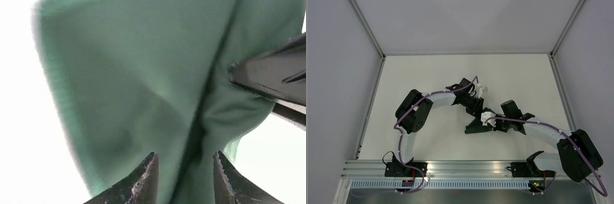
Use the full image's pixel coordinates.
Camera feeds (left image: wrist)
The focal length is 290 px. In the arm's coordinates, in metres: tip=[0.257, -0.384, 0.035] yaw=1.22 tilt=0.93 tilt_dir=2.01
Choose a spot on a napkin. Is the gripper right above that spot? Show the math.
Napkin: pixel (139, 65)
Where the gripper would land: (150, 140)
Gap right in the image ≈ -0.005 m
Gap up in the image ≈ 0.044 m
Image right, in the arm's axes = (cos(yaw), sin(yaw)) = (cos(1.22), sin(1.22)) = (0.344, 0.939)
Image up, in the arm's axes = (-sin(yaw), cos(yaw)) = (-0.939, 0.344)
Move = gap right * image right + gap up * image up = -0.005 * (0.344, 0.939) + 0.044 * (-0.939, 0.344) = (-0.043, 0.010) m
New position = tip + move = (0.257, -0.384) + (-0.043, 0.010) = (0.214, -0.374) m
Length of the move = sqrt((-0.043)^2 + 0.010^2) = 0.044 m
Lined up (within 0.02 m)? 0.044 >= 0.02, so no
